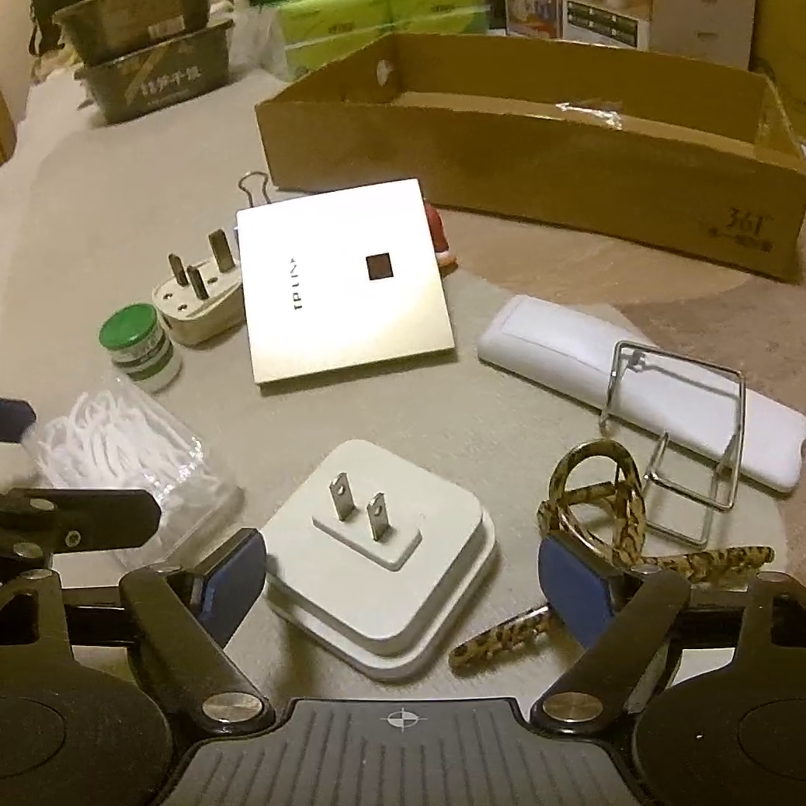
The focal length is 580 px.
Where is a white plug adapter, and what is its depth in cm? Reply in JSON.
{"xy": [374, 566], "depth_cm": 16.0}
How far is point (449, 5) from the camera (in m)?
0.575
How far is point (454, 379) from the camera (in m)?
0.244
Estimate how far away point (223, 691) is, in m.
0.061
